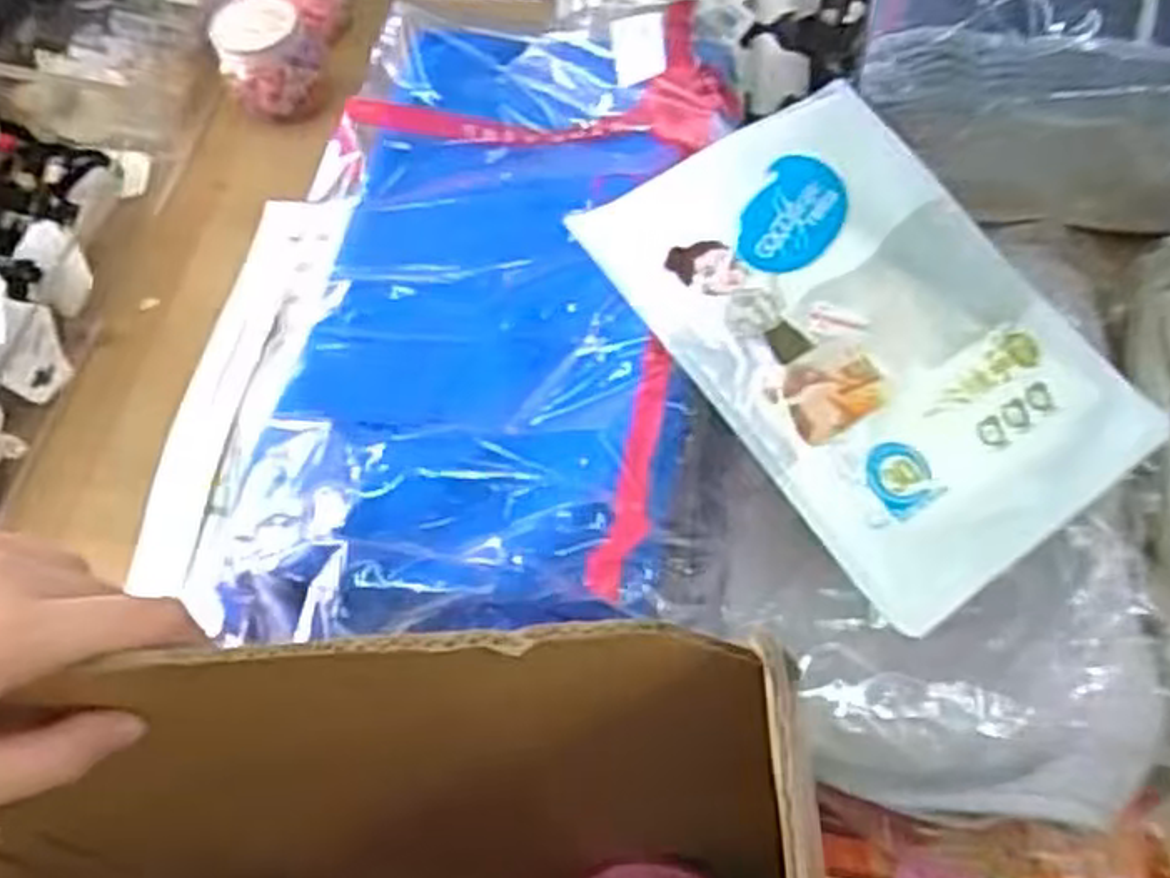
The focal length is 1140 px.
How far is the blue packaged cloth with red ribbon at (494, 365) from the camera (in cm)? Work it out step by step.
Edges: (546, 32), (414, 631)
Physical size ≈ 27.0 cm
Size in pixels = √((546 − 414)² + (631 − 32)²) = 613 px
Depth = focal length × physical size / size in pixels = 1140 × 27.0 / 613 = 50.2 cm
